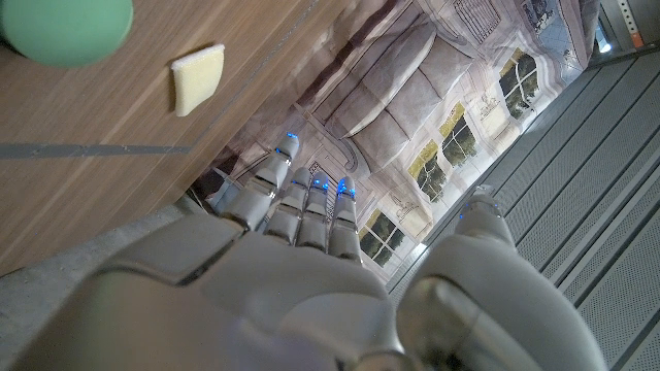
How much distance lies between pixel (80, 14) and the green button @ (63, 29), point to point?
Answer: Around 0.5 inches.
Let me check the distance from pixel (580, 37) to the sticky note @ (196, 76).
Answer: Around 59.4 inches.
Is the green button @ (63, 29) farther from the camera than the sticky note @ (196, 76)?
Answer: No.
How far does pixel (134, 44) lie from the point of view of this shot?
Answer: Around 8.9 inches.
Distance to pixel (81, 147) exceeds distance to pixel (80, 14) by how much?
Answer: Around 5.0 inches.
What's the spatial distance between pixel (134, 44) and pixel (523, 88)?
Answer: Around 50.6 inches.
How far is pixel (523, 88) from where the picture was taken?
Answer: Around 38.7 inches.
